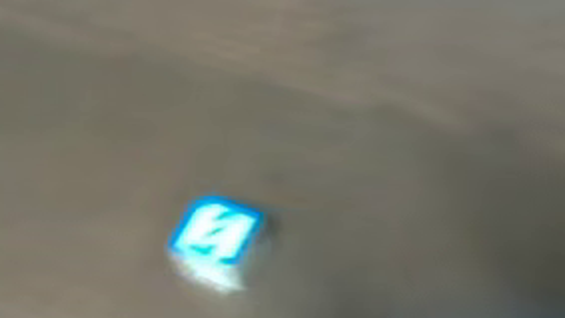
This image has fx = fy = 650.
What's the soccer-ball block seen at (212, 239)'s width in millimetres? Number only.

36

In this picture, how far from the camera is the soccer-ball block seen at (212, 239) in millimetres? Number only.

298

